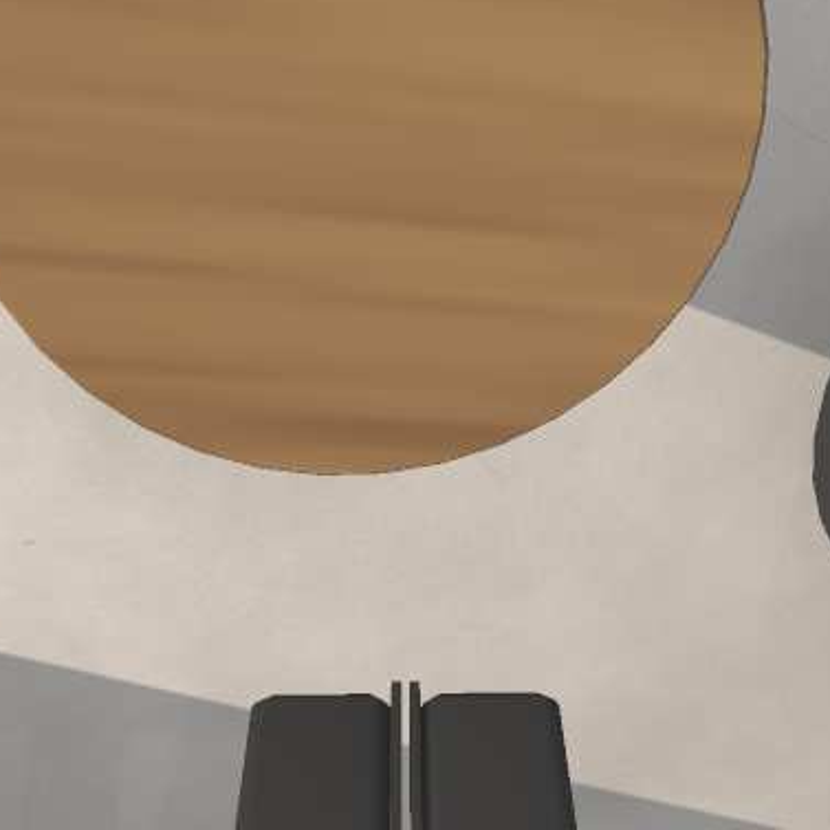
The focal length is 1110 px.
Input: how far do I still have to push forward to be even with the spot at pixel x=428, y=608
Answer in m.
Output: It's 0.069 m.
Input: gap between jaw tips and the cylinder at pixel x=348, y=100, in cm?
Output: Close to 6.7 cm.
